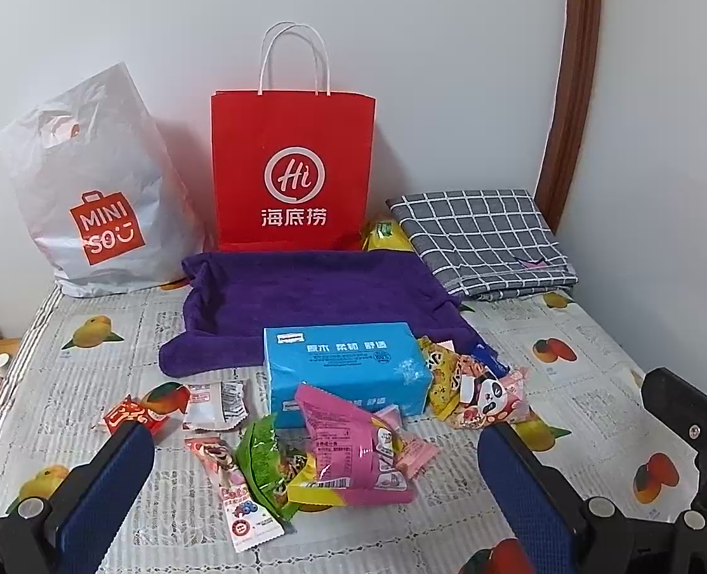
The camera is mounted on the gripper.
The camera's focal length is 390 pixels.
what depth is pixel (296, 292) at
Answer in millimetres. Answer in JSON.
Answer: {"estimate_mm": 552}
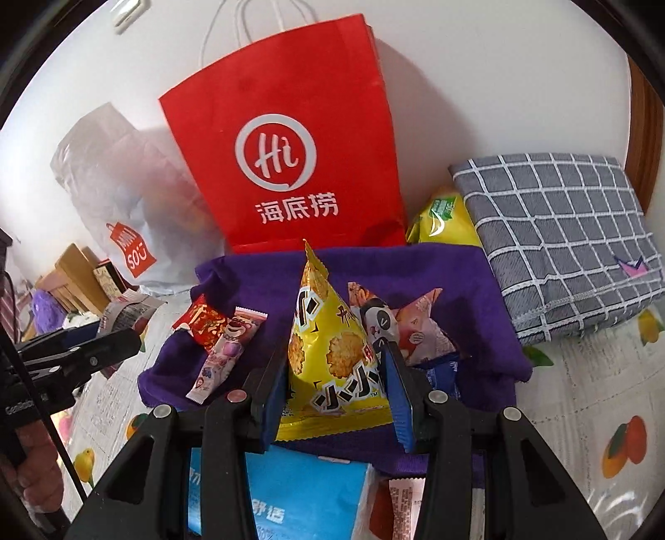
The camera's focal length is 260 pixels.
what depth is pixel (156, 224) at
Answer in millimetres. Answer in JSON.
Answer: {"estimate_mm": 266}
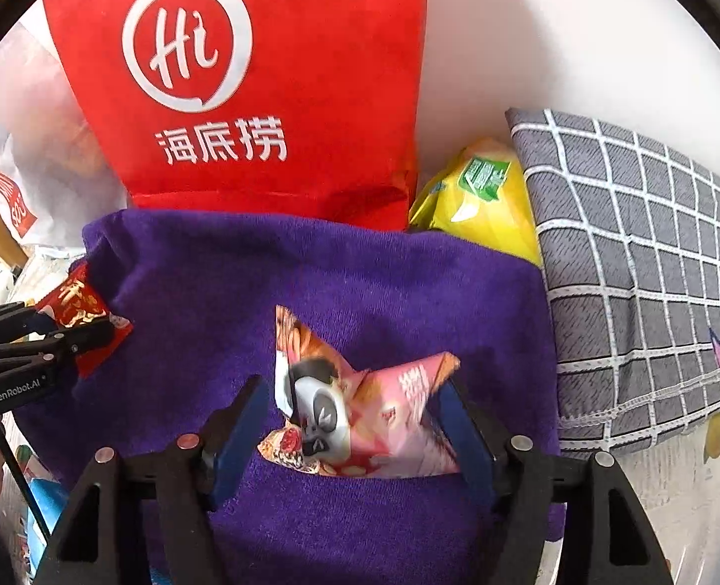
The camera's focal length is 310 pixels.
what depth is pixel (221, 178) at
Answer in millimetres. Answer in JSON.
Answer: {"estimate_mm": 171}
